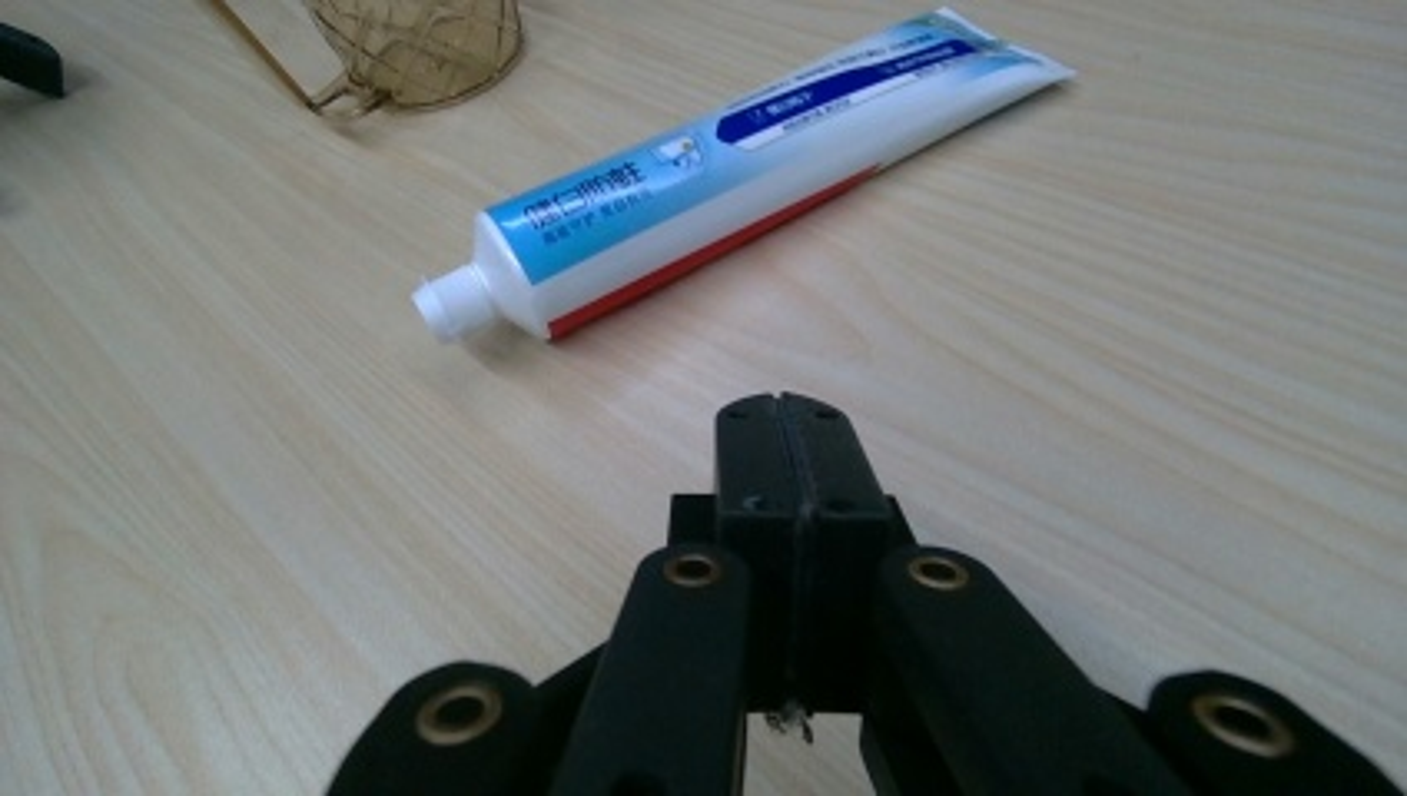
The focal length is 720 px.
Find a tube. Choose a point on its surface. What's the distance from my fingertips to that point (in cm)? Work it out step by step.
Where the fingertips would meet: at (759, 439), depth ≈ 11.2 cm
Tube: at (622, 223), depth ≈ 18.5 cm
Ahead = object depth − fingertip depth = 18.5 − 11.2 = 7.3 cm
Right of the fingertips ≈ -2.9 cm
Down from the fingertips ≈ -5.1 cm
Straight-line distance = √(ahead² + right² + down²) = √(7.3² + (-2.9)² + (-5.1)²) = 9.4 cm
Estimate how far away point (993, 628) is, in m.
0.063
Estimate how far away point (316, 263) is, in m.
0.240
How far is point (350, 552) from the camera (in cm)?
17.7
